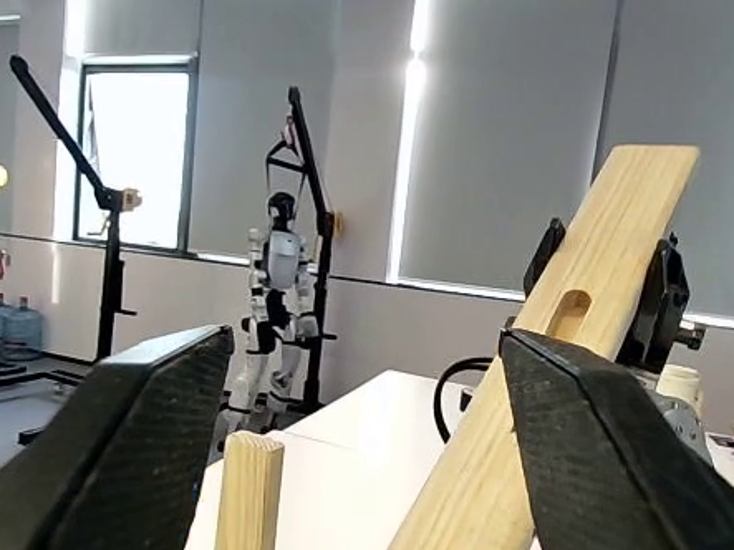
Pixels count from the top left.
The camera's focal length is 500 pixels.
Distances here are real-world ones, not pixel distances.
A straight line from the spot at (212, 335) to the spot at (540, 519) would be 0.065m long.
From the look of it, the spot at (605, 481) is 0.062m from the camera.
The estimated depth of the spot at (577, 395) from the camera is 0.069m.
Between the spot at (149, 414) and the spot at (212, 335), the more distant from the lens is the spot at (212, 335).
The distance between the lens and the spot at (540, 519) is 0.078m.
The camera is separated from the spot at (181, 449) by 0.079m.
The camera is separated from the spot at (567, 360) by 0.076m.
